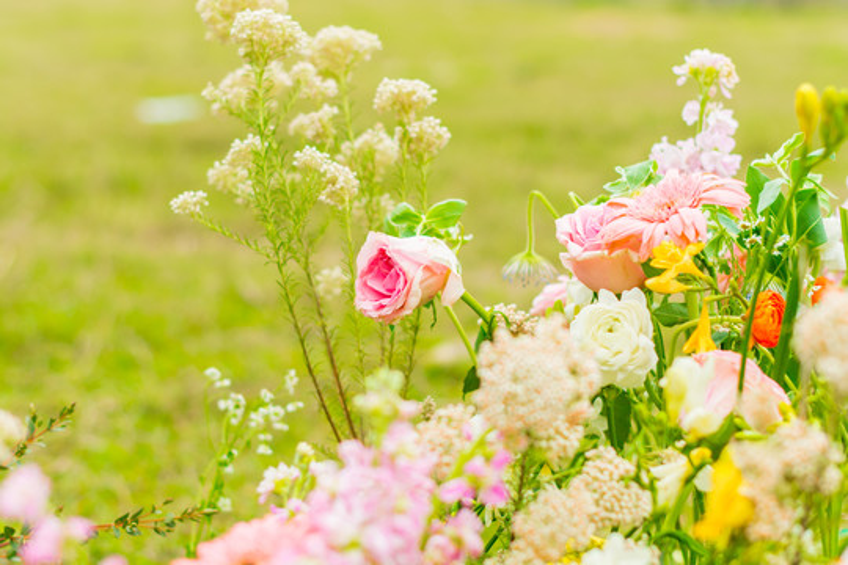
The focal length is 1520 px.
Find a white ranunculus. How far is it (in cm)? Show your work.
Position in the image: (617, 336)
Endpoints: (602, 289), (635, 386)
Apparent size = √((635 − 602)² + (386 − 289)²) = 102 px
Real size ≈ 6.4 cm
Distance = focal length × real size / apparent size = 1520 × 6.4 / 102 = 95.4 cm
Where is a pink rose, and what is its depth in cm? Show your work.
Position in the image: (404, 275)
Endpoints: (357, 283), (457, 267)
Apparent size = √((457 − 357)² + (283 − 267)²) = 101 px
Real size ≈ 6.6 cm
Distance = focal length × real size / apparent size = 1520 × 6.6 / 101 = 99.3 cm
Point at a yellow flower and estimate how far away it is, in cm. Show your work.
Position in the image: (724, 504)
Endpoints: (716, 543), (729, 449)
Apparent size = √((729 − 716)² + (543 − 449)²) = 95 px
Real size ≈ 4.9 cm
Distance = focal length × real size / apparent size = 1520 × 4.9 / 95 = 78.4 cm
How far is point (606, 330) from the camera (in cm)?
95.6
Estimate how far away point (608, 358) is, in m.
0.930
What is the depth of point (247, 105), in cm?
115.9
